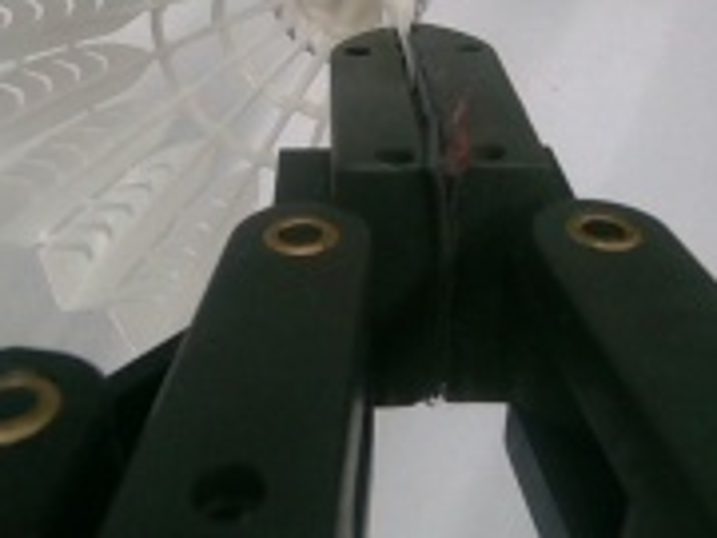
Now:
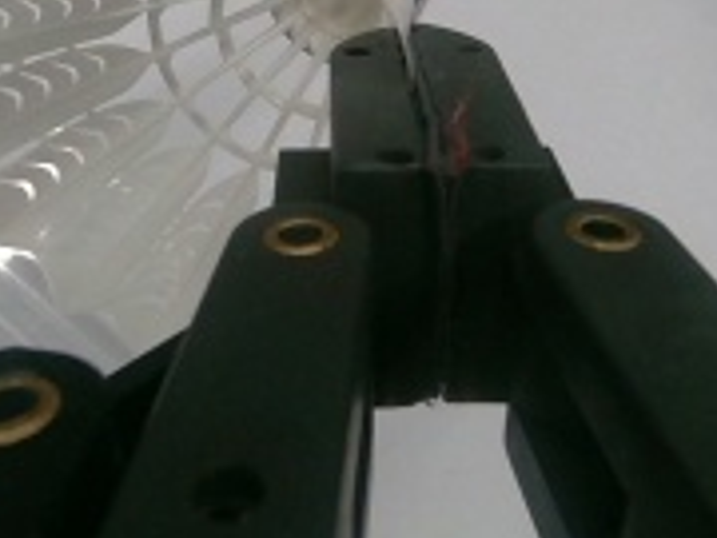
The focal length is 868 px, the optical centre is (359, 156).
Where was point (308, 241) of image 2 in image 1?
on the gripper
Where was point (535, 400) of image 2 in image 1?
on the gripper
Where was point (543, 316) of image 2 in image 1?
on the gripper
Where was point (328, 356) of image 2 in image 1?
on the gripper
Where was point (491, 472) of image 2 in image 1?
hidden
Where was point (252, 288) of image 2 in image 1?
on the gripper
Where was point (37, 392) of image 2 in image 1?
on the gripper
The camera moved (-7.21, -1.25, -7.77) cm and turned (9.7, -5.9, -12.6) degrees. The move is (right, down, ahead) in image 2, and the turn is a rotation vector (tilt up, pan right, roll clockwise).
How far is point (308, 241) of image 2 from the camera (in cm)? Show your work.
Match in image 1: it moves with the camera, so can't triangulate
Depth by eye ~ 8.1 cm
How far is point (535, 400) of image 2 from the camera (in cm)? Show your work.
Match in image 1: it moves with the camera, so can't triangulate
Depth by eye ~ 8.1 cm
